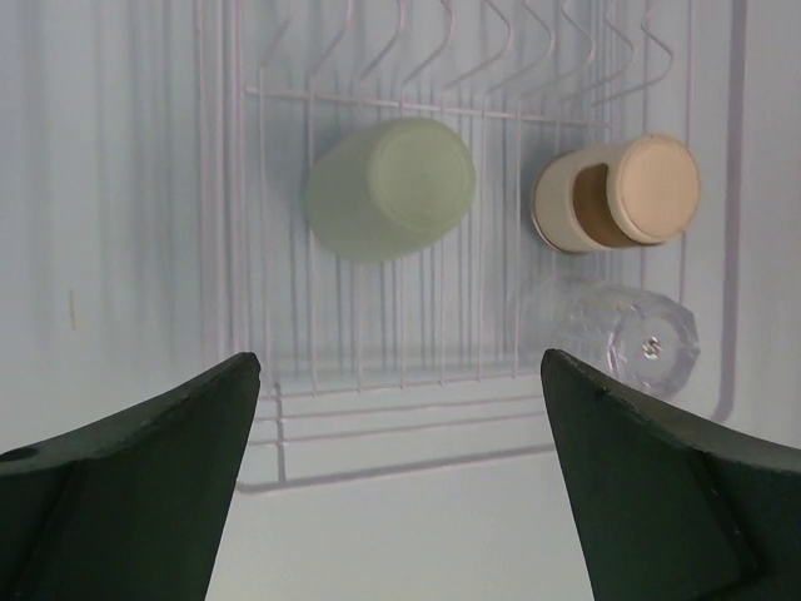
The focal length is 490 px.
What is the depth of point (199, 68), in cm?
30.8
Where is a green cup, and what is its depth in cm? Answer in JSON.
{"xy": [393, 188], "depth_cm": 21.6}
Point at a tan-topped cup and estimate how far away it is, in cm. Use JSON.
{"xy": [607, 197], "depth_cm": 28.7}
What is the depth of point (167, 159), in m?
0.306
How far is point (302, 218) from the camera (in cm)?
33.3
